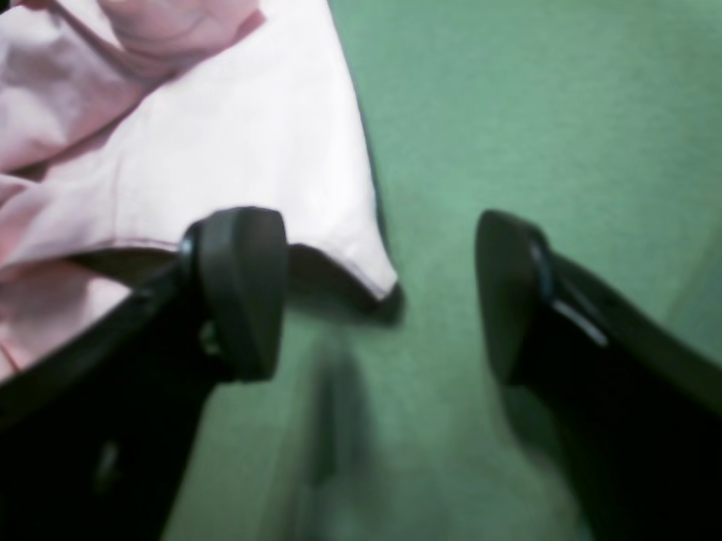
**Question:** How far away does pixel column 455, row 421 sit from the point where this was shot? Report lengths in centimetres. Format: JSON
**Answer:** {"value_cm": 11.5}

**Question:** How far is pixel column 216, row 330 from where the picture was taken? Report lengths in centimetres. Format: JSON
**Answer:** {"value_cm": 8.5}

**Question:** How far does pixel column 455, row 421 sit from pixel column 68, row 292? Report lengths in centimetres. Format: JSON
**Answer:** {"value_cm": 16.0}

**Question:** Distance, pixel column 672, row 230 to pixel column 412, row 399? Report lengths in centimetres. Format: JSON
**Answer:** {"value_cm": 8.7}

